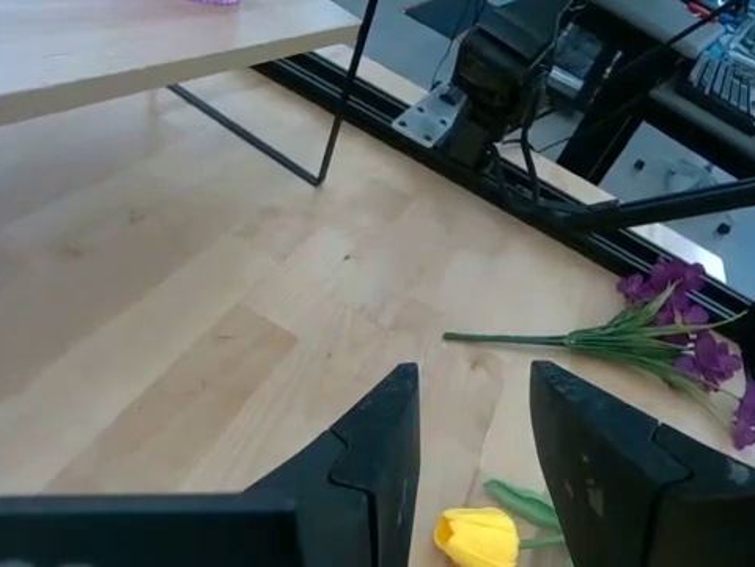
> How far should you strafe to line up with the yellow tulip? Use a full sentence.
Centering the tool tip on the yellow tulip calls for a sideways translation of 0.017 meters to the right.
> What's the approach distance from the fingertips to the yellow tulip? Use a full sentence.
For the fingertips to be even with the yellow tulip, the arm must advance 0.109 meters.
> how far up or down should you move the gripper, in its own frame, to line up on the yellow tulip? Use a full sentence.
The up/down offset of the yellow tulip from the tool axis, in the tool frame, is 0.158 meters down.
